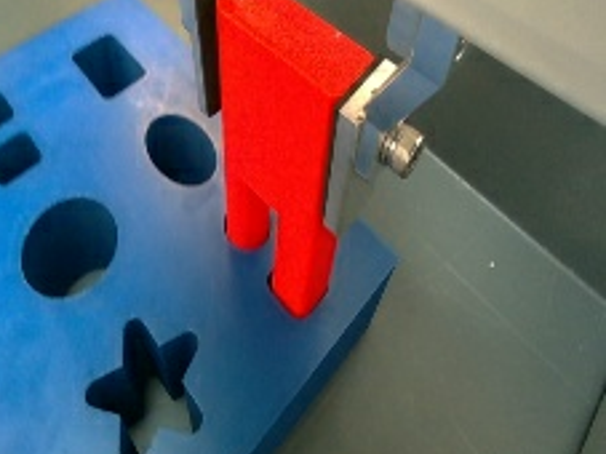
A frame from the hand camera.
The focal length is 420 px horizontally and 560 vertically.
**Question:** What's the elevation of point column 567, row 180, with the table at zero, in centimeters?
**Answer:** 3.7 cm

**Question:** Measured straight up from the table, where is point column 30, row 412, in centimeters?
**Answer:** 5.0 cm

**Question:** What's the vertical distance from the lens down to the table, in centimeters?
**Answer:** 21.2 cm

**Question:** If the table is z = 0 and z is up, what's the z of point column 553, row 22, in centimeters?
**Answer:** 17.7 cm

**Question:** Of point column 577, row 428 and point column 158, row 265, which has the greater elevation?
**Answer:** point column 158, row 265

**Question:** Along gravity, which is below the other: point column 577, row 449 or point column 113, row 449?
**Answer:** point column 577, row 449

